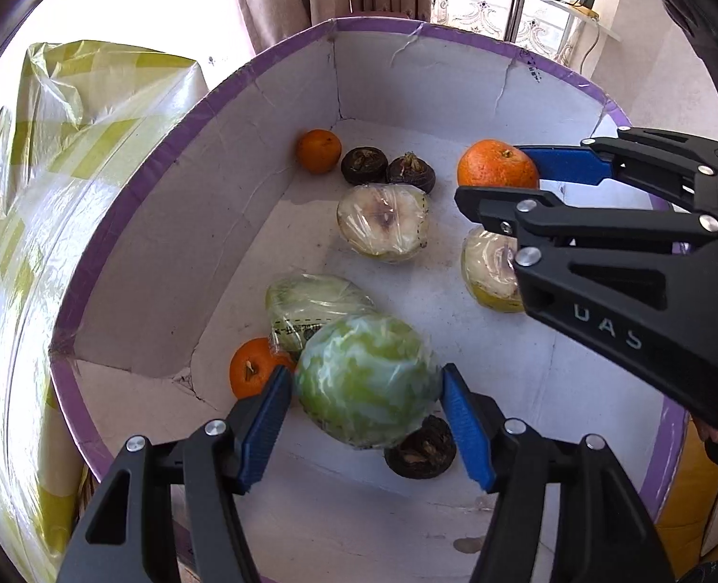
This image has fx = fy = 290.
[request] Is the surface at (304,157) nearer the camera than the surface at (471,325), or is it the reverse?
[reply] The surface at (471,325).
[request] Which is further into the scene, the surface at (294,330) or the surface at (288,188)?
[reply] The surface at (288,188).
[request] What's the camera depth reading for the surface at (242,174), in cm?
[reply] 17.4 cm.
